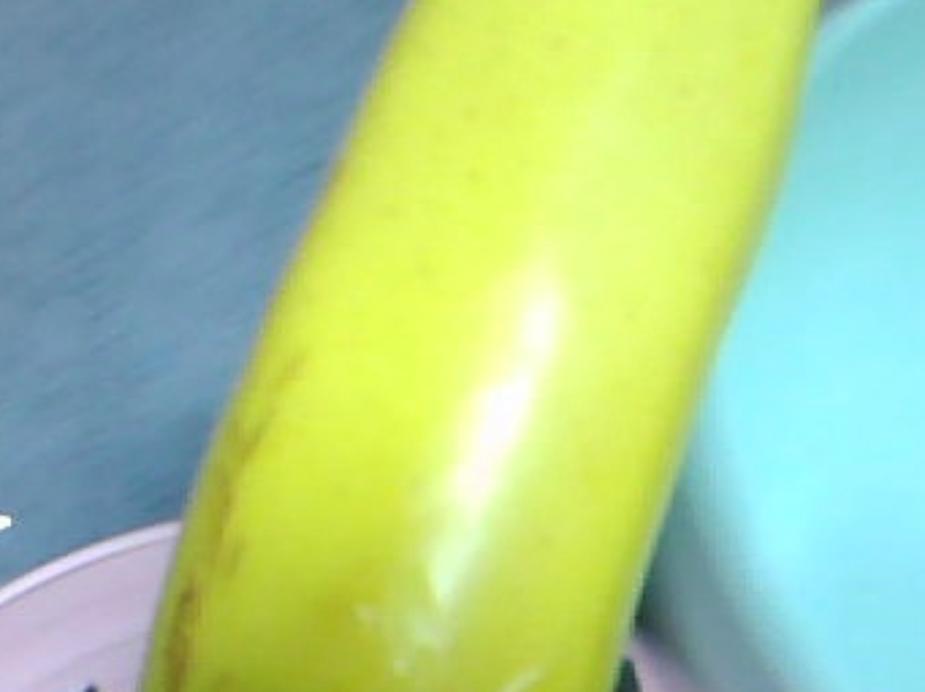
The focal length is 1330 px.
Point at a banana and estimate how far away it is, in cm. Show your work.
Location: (435, 484)
Edges: (190, 506), (630, 612)
Apparent size = √((630 − 190)² + (612 − 506)²) = 453 px
Physical size ≈ 3.5 cm
Distance = focal length × physical size / apparent size = 1330 × 3.5 / 453 = 10.3 cm
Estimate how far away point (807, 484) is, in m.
0.303
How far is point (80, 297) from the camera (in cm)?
31.1
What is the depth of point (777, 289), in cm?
29.6
